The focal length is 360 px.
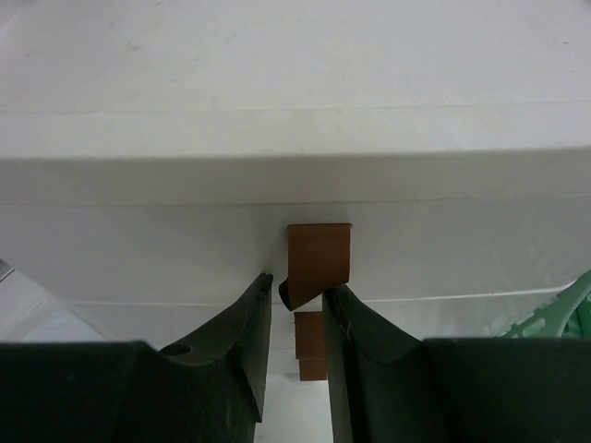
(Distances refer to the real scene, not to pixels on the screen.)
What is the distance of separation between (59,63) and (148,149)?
0.065m

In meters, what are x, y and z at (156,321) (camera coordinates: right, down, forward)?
(-0.078, 0.053, 0.196)

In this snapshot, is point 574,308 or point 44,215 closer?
point 44,215

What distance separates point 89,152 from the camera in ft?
0.330

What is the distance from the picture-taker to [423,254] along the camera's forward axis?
14.4 cm

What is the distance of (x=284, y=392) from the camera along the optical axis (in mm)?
282

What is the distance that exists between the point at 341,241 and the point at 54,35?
13.3cm

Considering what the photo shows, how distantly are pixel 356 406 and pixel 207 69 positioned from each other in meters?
0.116

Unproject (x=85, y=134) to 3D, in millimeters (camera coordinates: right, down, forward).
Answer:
(-62, -26, 103)

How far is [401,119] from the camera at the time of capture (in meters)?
0.105

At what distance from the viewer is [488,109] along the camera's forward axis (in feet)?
0.350

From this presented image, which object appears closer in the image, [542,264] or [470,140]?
[470,140]

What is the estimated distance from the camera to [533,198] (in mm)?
118

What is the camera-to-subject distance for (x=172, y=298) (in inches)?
6.79

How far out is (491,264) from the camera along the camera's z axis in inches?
6.08

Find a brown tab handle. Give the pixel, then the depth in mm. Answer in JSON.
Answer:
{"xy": [319, 249], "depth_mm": 126}

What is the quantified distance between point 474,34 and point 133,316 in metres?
0.201

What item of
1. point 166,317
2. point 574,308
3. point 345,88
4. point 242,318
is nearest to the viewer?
point 242,318
